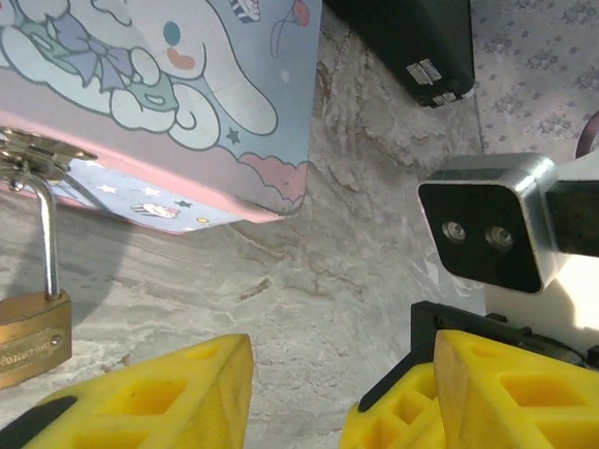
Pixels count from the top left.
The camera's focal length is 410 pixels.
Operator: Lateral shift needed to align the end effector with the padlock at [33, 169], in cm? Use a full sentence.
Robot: The left/right displacement of the padlock at [33, 169] relative to the tool tip is 8.7 centimetres left.
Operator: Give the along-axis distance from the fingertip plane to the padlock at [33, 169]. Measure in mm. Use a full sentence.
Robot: The axial distance from the jaws to the padlock at [33, 169] is 37 millimetres.
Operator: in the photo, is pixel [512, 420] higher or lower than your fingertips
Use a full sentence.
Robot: Pixel [512, 420] is lower in the photo.
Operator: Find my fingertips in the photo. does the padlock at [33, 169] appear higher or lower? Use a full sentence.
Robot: The padlock at [33, 169] is higher in the photo.
